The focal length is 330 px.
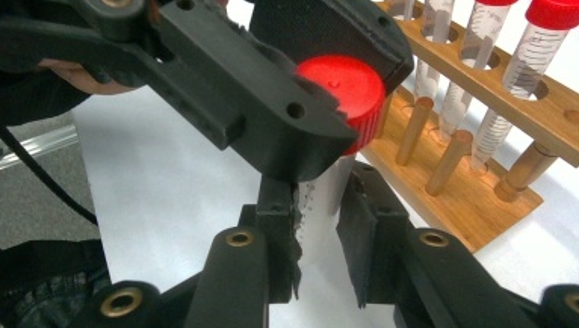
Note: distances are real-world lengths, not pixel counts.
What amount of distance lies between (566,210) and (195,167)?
268 mm

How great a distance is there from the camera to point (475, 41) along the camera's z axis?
0.586ft

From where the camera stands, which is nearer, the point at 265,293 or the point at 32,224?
the point at 265,293

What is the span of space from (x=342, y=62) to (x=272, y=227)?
4.3cm

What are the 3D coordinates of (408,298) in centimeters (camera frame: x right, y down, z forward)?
(2.6, 3.0, 7.2)

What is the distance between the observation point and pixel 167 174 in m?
0.257

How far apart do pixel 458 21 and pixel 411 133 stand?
0.235 meters

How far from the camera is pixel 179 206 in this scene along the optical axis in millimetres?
239

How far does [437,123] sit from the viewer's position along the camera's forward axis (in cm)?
25.6

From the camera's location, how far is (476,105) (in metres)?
0.290

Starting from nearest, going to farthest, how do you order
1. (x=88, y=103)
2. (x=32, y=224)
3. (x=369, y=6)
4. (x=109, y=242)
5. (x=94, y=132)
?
(x=369, y=6), (x=109, y=242), (x=94, y=132), (x=88, y=103), (x=32, y=224)

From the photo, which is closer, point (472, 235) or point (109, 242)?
point (472, 235)

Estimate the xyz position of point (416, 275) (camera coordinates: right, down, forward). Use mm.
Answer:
(25, 22, 64)

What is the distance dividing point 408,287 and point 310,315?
0.135 m

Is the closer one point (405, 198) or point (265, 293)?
point (265, 293)

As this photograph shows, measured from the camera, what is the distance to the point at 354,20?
75mm

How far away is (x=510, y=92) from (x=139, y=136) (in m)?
0.268

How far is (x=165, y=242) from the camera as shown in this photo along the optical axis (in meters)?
0.223

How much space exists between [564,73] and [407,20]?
0.637 feet

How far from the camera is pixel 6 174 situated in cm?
107.4

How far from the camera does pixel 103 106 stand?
304mm

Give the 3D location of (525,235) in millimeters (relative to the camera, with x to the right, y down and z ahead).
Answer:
(156, 47, 217)

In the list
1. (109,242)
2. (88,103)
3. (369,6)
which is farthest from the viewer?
(88,103)
